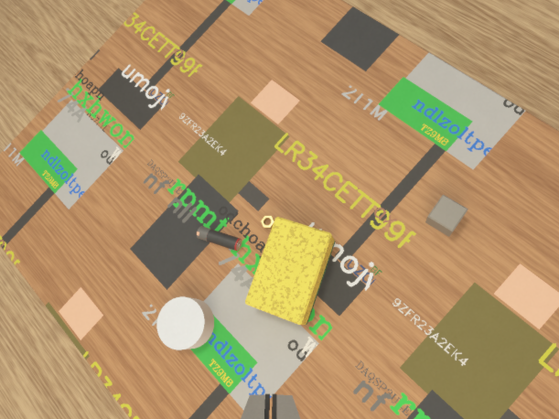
Which is nearest the camera out of pixel (492, 34) and the nut at (264, 220)?

nut at (264, 220)

What's the distance from my viewpoint to the sponge at (291, 271) in cm? Roughly is fine.

42

If I drew a straight line from the sponge at (291, 271) to the cap at (185, 323), how long would it be in cm? Roughly is fine.

12

Compare the depth of the cap at (185, 323) and pixel (100, 17); which is closer to the camera?

cap at (185, 323)

Is the block at (446, 215) in excess of 17 cm from the lens?

Yes

Which is farther from the spot the photo was taken from, pixel (108, 210) or pixel (421, 303)?

pixel (108, 210)

